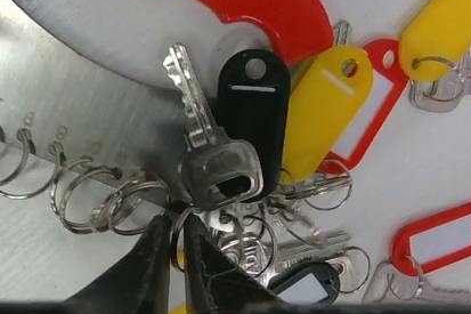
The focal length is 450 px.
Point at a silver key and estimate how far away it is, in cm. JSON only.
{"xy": [217, 159], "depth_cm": 13.7}
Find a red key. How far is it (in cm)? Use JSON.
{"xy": [460, 233], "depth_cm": 17.4}
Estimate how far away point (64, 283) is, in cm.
15.4
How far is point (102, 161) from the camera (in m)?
0.142
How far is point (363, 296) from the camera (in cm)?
17.8
